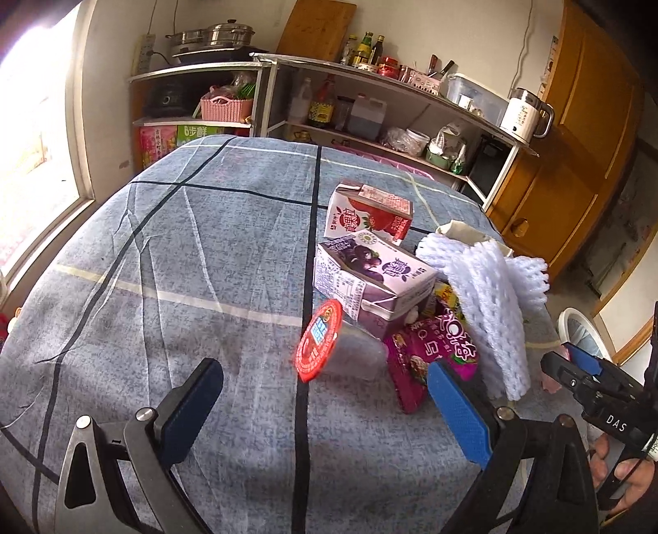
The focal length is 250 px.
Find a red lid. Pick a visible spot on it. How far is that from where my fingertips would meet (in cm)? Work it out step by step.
Where the fingertips would meet: pixel (325, 353), depth ≈ 13.1 cm
Red lid: pixel (320, 341), depth ≈ 12.3 cm
Ahead = object depth - fingertip depth = 12.3 - 13.1 = -0.8 cm
Right of the fingertips ≈ -0.3 cm
Down from the fingertips ≈ -0.8 cm
Distance = sqrt(ahead^2 + right^2 + down^2) = sqrt((-0.8)^2 + (-0.3)^2 + (-0.8)^2) = 1.2 cm
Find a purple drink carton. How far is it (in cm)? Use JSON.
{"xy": [370, 271], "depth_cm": 14.9}
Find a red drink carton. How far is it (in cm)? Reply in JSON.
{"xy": [370, 216], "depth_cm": 20.7}
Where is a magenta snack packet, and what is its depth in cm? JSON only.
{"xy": [428, 353], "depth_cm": 14.1}
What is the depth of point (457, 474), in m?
0.103
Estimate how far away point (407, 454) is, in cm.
11.2
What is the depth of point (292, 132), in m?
1.130
